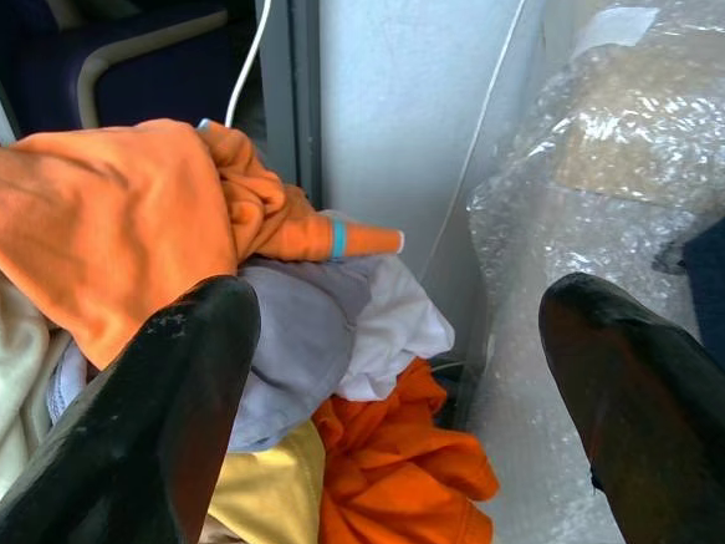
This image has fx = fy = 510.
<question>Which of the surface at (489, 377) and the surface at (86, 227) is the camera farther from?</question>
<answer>the surface at (489, 377)</answer>
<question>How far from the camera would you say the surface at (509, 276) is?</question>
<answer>13.3 inches</answer>
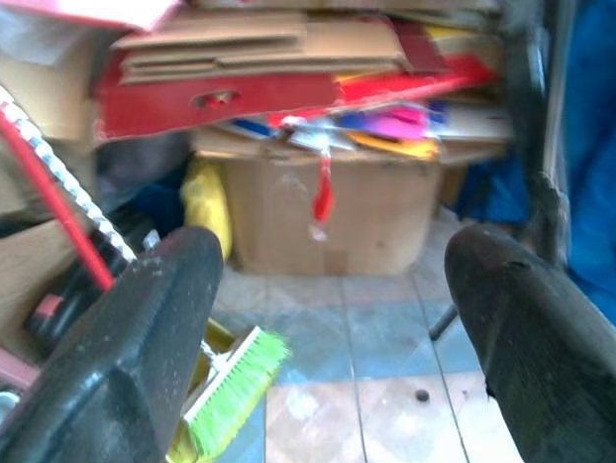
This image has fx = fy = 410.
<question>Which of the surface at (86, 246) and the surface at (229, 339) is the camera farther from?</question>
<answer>the surface at (229, 339)</answer>
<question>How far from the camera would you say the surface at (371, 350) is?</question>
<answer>34.8 inches</answer>
